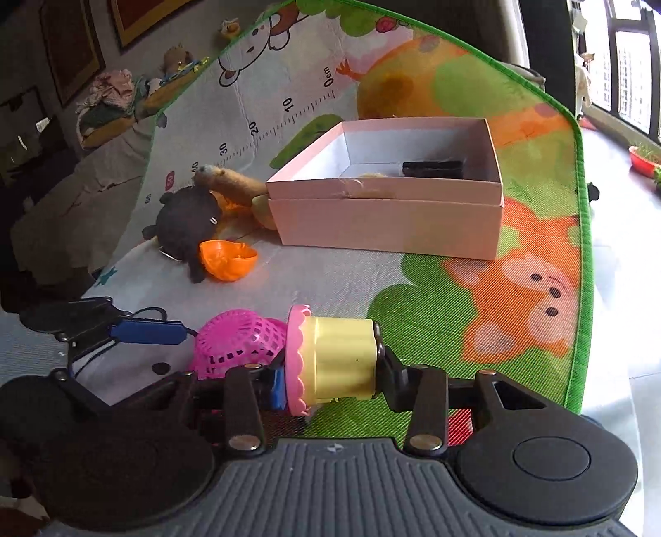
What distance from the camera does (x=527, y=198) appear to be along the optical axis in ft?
0.887

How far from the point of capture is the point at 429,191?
0.202 m

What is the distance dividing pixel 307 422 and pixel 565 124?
450mm

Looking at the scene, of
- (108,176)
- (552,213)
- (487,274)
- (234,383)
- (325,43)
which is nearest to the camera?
(234,383)

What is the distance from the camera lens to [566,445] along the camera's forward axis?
0.044 m

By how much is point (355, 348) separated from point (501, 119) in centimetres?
39.0

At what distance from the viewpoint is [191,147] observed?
0.680m

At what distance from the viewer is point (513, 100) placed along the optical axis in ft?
1.048

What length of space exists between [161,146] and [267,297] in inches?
29.86

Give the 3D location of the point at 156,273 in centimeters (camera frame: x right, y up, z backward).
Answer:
(-21.3, 0.6, -32.7)

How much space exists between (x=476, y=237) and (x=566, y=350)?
0.105 m

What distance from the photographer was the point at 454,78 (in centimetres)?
35.2

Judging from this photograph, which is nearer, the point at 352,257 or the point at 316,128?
the point at 352,257

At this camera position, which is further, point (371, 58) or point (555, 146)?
point (371, 58)

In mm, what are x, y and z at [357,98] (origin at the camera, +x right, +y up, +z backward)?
(39, 300, -451)

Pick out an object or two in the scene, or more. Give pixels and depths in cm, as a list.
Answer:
- open pink box [397, 207]: 21.9 cm

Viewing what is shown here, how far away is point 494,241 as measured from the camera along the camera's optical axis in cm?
20.6

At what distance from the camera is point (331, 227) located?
257mm
